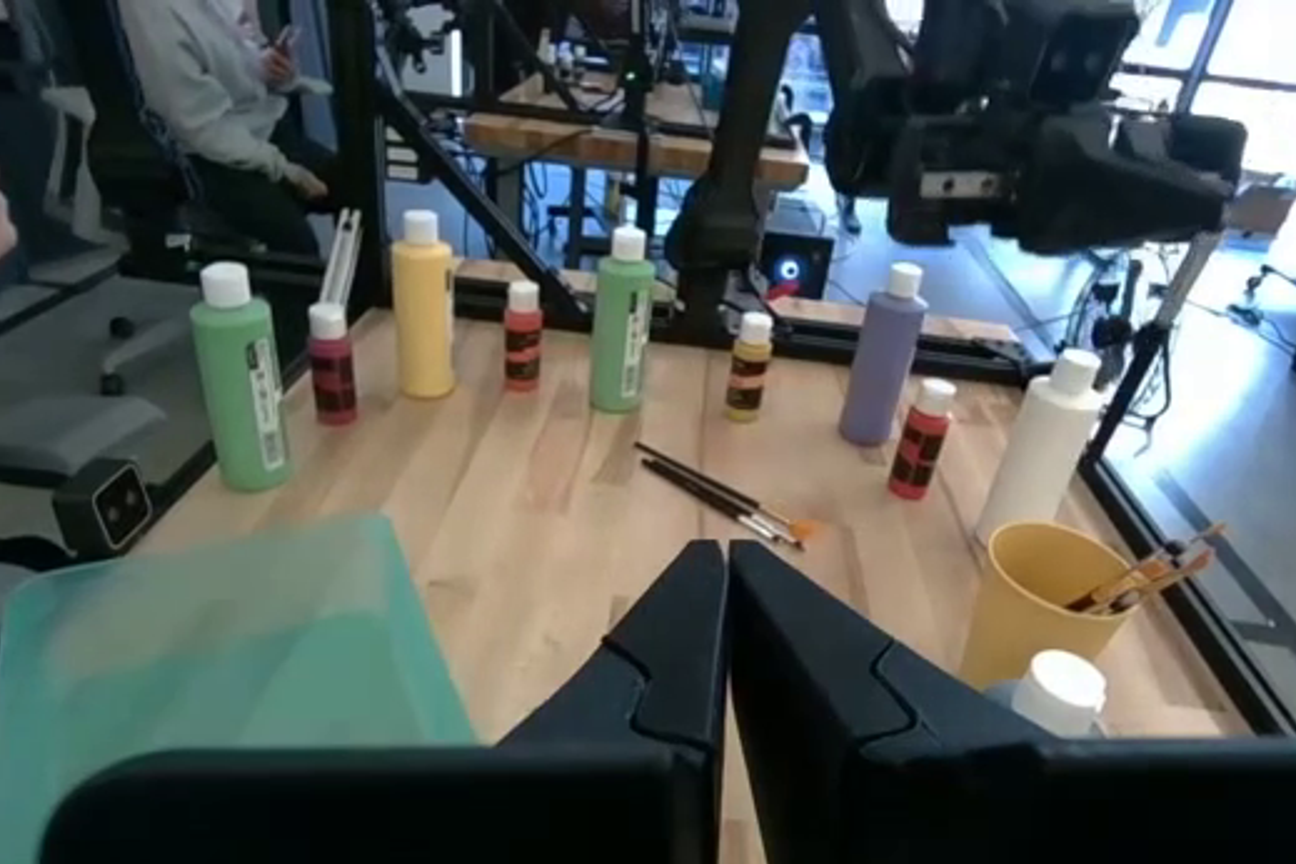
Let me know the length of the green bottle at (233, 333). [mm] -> 163 mm.
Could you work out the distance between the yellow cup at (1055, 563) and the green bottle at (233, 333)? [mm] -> 538 mm.
